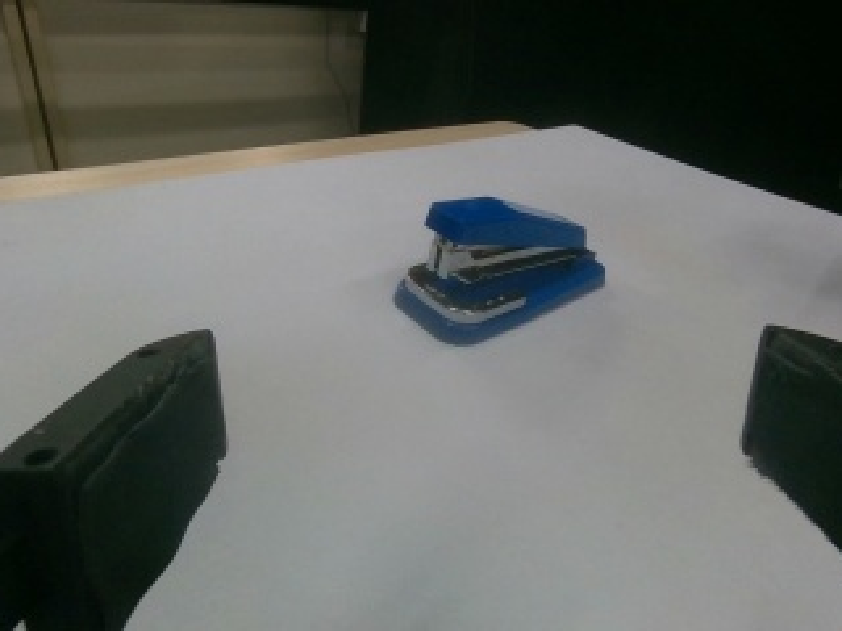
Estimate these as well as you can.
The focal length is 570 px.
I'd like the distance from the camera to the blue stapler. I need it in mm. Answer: approximately 306 millimetres
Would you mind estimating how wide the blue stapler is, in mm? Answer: approximately 70 millimetres
